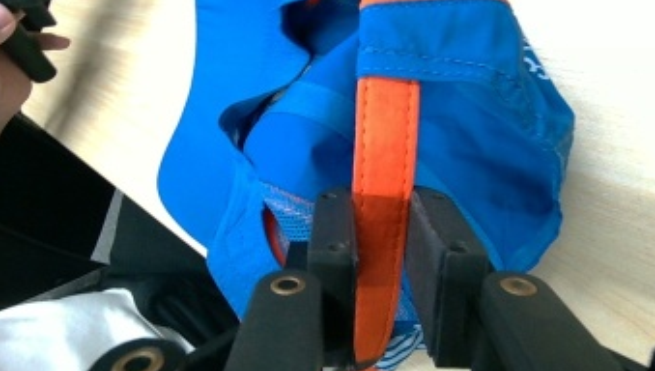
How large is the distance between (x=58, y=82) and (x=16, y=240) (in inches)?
7.42

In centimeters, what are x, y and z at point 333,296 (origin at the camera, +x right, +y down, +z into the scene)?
(0.1, 2.0, 7.7)

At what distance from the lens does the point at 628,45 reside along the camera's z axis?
13.5cm

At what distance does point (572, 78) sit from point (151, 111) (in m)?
0.280

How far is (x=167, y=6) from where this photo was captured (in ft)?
1.093

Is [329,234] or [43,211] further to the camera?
[43,211]

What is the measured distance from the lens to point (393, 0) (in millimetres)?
95

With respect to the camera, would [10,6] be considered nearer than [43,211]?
Yes

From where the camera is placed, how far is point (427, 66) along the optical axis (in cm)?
9.6

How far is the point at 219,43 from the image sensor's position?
10.82 inches

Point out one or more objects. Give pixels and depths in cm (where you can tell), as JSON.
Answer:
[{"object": "blue cap", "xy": [476, 126]}, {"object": "orange strap", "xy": [383, 143], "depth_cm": 9.9}]

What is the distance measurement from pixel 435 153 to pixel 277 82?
13.3 cm

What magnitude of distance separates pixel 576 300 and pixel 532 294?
83mm

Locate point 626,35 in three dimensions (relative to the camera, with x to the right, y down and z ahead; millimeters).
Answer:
(100, -50, 136)

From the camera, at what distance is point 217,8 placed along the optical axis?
0.922ft

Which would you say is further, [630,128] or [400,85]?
[630,128]

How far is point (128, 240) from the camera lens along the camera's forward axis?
397 mm

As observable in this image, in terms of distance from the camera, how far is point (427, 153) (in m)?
0.132
